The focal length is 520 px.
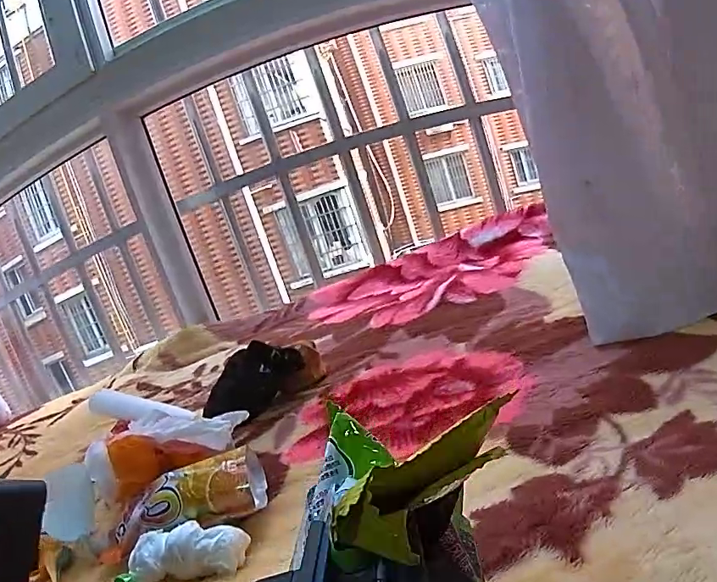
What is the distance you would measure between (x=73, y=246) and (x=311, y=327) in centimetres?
56.8

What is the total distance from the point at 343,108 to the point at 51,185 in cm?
57.6

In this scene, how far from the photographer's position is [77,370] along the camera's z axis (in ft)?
3.222

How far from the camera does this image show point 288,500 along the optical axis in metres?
0.351

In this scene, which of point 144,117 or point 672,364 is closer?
point 672,364

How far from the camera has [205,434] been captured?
371 mm

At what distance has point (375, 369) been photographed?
50.6 cm

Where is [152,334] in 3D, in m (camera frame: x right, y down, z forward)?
(-0.397, 0.071, 0.950)

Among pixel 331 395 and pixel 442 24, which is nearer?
pixel 331 395

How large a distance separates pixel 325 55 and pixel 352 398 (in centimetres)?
60.6

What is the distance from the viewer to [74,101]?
26.58 inches

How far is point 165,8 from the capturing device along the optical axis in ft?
2.549

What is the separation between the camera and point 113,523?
346 mm

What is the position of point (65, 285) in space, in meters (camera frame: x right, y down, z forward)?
(-0.587, -0.037, 0.939)

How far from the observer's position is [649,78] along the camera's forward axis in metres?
0.419

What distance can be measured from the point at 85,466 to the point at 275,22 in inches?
23.22

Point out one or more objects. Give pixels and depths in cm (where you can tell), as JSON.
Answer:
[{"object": "green snack wrapper", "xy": [402, 498], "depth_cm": 9.3}, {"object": "barred window", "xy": [232, 159]}]
